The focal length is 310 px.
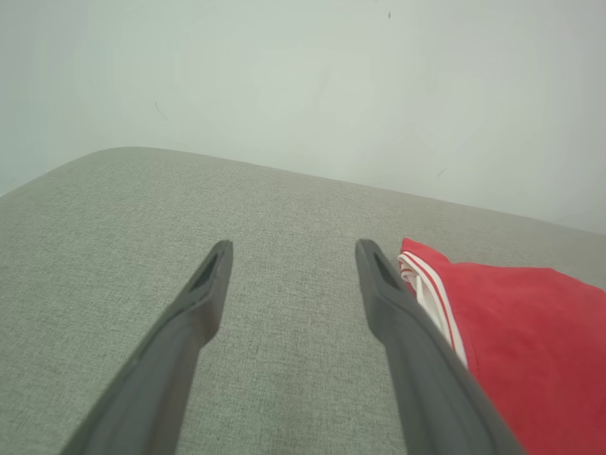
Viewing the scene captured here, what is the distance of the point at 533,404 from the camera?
17.8cm

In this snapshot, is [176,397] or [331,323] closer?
[176,397]

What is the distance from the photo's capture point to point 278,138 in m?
0.631

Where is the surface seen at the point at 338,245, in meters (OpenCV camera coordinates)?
(0.036, 0.018, 0.306)

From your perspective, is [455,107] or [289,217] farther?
[455,107]

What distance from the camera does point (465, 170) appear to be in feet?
2.103

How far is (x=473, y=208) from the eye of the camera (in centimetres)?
46.6

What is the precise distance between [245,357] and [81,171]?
1.147 ft

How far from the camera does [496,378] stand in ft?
0.599

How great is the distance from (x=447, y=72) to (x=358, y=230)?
1.346 feet

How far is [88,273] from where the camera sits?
0.741ft

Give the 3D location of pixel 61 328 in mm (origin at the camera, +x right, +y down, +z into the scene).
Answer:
(-159, 66, 187)

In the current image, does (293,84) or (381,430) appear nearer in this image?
(381,430)

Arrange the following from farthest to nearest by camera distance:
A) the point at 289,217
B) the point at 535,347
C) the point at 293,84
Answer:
the point at 293,84, the point at 289,217, the point at 535,347

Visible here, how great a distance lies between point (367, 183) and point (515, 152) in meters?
0.295

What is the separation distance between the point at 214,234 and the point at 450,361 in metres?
0.255

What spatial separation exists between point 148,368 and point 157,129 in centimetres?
67.6

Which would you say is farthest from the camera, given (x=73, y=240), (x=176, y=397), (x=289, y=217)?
(x=289, y=217)

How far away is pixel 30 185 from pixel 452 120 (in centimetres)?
68.1

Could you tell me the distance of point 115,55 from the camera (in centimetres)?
56.8

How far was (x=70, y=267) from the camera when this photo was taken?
227mm

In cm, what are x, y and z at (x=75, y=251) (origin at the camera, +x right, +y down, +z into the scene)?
(-19.1, 2.0, 24.3)

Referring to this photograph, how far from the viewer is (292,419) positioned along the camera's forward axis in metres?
0.169
